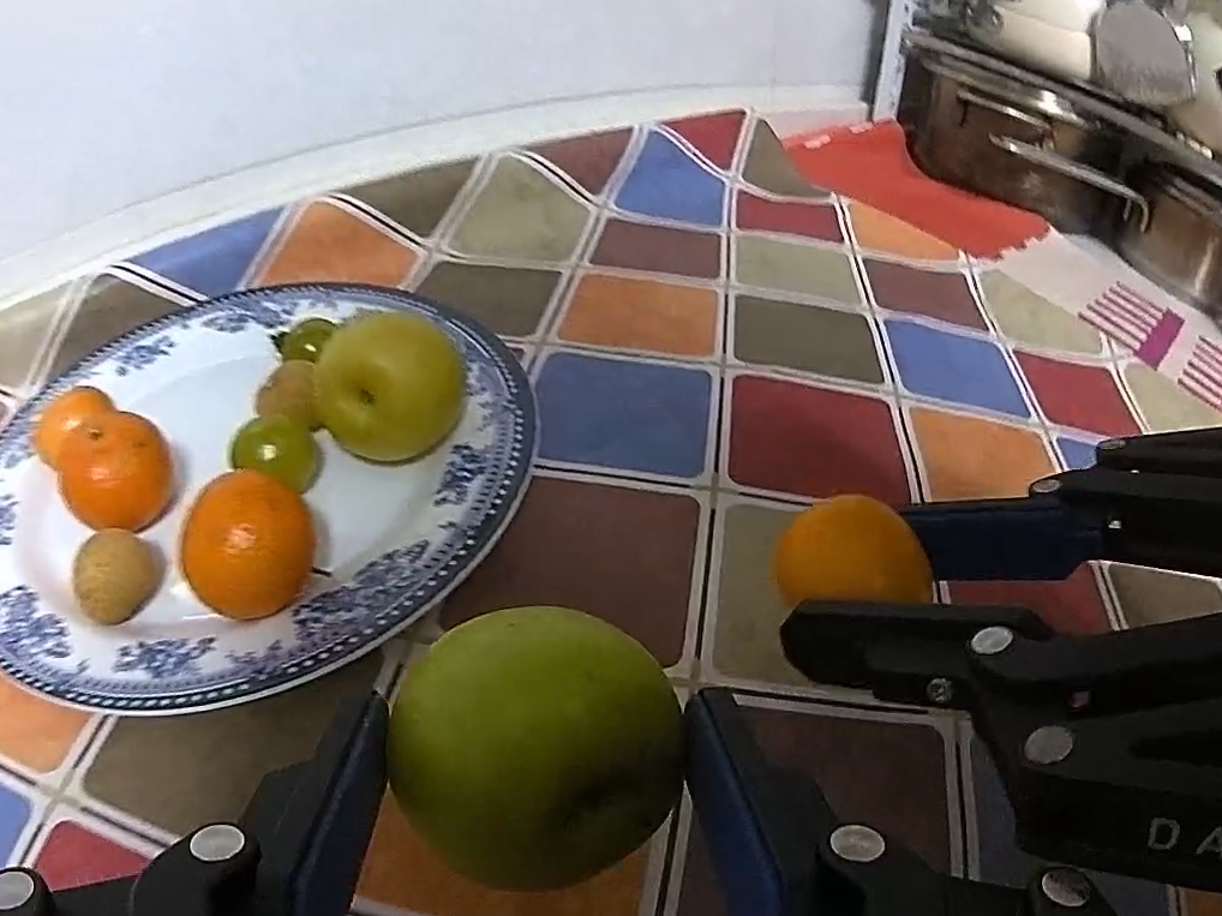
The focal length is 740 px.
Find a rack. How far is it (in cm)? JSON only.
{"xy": [898, 45], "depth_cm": 48.4}
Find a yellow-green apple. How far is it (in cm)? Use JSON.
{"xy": [389, 385], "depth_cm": 22.1}
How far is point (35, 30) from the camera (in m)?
0.22
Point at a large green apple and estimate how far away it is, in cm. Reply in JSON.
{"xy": [535, 746], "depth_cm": 10.1}
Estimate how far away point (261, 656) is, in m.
0.18
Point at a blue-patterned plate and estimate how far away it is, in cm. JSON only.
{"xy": [473, 470], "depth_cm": 23.2}
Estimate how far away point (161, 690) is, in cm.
17.0
